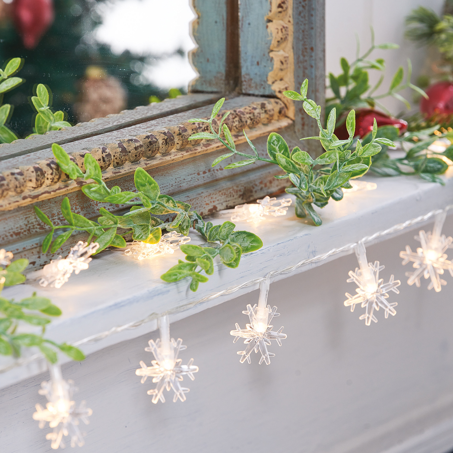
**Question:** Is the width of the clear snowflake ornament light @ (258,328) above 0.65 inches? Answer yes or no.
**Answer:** yes

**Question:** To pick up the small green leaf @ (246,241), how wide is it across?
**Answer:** 0.5 inches

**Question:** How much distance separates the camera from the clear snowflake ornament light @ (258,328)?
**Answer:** 17.3 inches

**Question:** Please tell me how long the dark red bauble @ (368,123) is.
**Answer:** 2.2 inches

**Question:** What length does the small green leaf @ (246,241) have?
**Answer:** 0.8 inches

